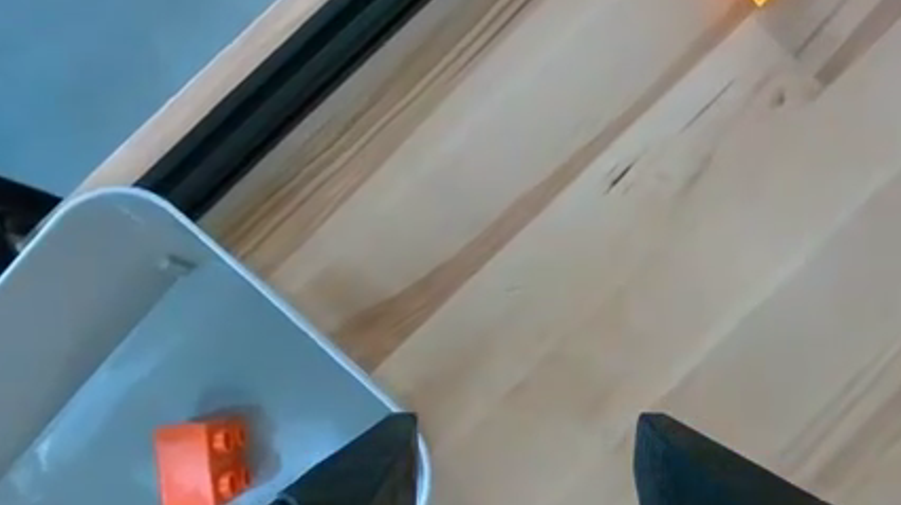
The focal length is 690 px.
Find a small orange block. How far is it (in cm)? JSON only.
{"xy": [199, 449], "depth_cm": 24.5}
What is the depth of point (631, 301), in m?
0.278
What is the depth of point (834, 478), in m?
0.273
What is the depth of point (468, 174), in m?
0.281
